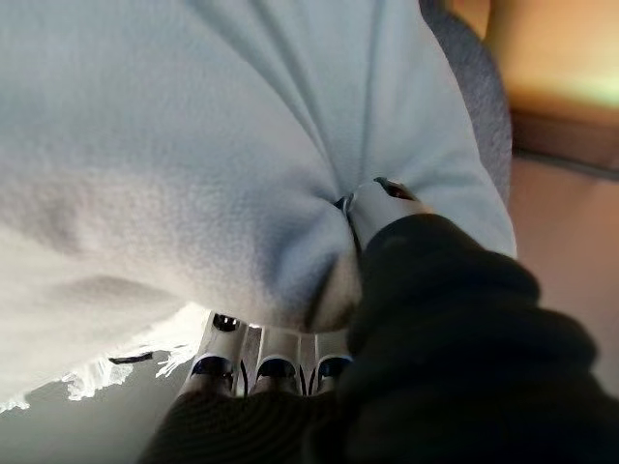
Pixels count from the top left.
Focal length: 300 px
Give me the depth of the spot at column 33, row 409. [inches] A rough figure will do. Number only.
32
Report the depth value at the spot at column 516, row 212. [inches] A rough figure will do. Number only.
36
how far apart the spot at column 33, row 409 and the spot at column 516, row 212
[inches] A rough figure will do. Number only.
60
